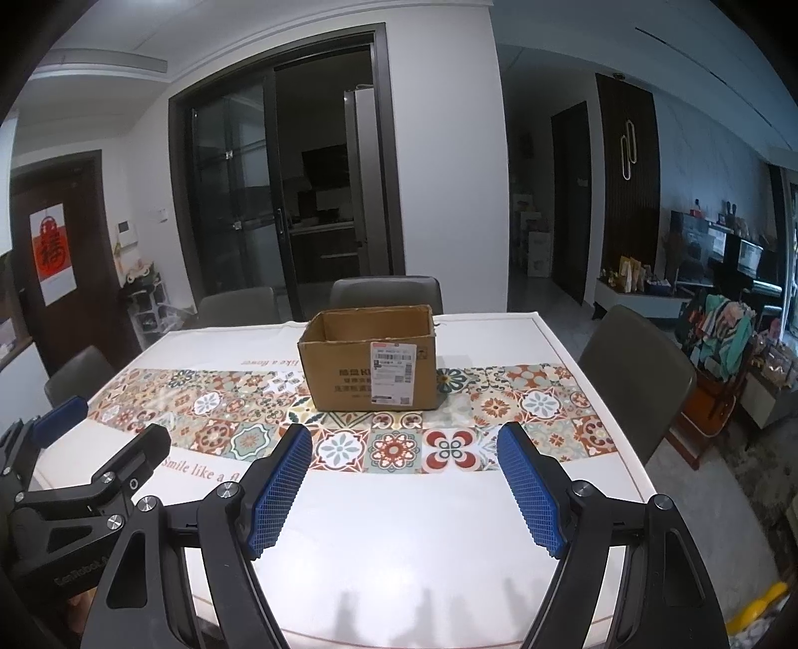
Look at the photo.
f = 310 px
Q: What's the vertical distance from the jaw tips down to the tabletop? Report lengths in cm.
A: approximately 28.6 cm
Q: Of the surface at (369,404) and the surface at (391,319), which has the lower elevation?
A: the surface at (369,404)
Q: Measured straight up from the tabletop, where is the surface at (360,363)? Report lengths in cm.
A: approximately 11.2 cm
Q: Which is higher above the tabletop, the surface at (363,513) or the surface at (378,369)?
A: the surface at (378,369)
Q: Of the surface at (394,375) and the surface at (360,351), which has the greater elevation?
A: the surface at (360,351)
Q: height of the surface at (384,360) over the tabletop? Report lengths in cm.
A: approximately 11.5 cm
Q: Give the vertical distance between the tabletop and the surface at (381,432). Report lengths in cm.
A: approximately 0.0 cm
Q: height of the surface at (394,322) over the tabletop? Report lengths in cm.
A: approximately 11.7 cm
